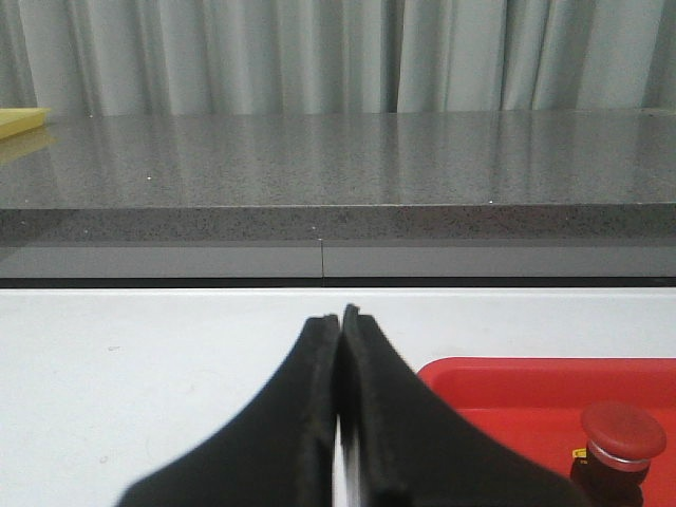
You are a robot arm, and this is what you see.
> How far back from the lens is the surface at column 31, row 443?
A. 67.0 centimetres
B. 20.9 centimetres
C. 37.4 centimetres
C
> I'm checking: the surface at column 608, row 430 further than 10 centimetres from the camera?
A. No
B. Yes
B
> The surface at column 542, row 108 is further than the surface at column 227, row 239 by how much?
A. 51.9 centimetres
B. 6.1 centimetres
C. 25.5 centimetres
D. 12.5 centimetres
A
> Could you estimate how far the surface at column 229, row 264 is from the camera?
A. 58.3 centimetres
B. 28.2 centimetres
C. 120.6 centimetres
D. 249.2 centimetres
A
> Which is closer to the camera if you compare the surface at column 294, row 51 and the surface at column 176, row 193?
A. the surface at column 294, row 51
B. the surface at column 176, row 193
B
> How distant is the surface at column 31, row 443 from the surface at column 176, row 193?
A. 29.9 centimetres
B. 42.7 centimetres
A
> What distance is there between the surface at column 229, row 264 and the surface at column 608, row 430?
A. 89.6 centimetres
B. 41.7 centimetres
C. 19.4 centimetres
B
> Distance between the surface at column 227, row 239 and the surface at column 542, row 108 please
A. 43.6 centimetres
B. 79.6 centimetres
B
